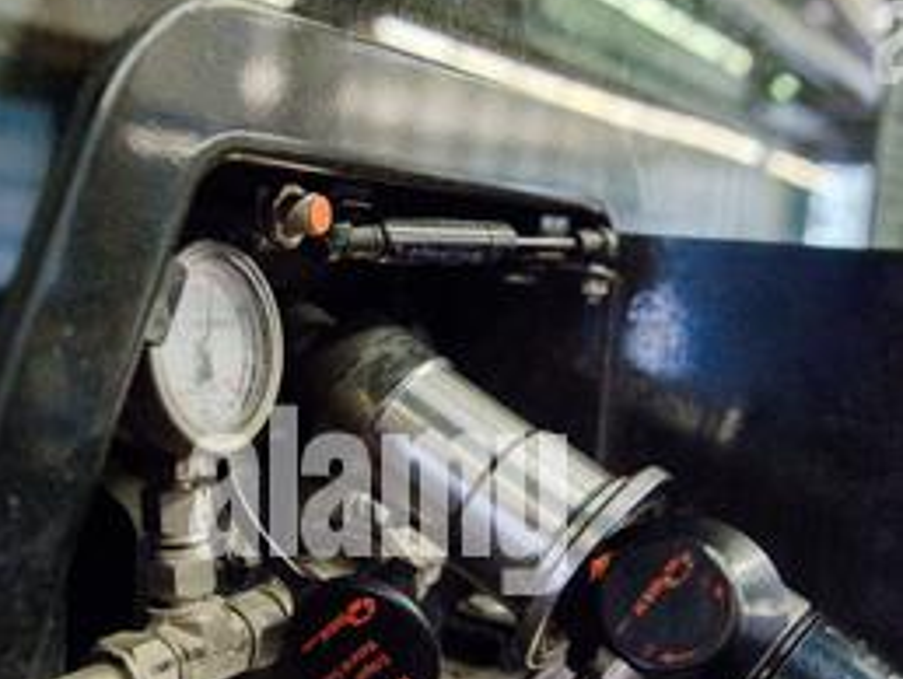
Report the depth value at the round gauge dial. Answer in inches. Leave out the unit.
18.5
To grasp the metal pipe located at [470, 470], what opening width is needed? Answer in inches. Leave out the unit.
2.1
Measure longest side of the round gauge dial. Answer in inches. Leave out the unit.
2.5
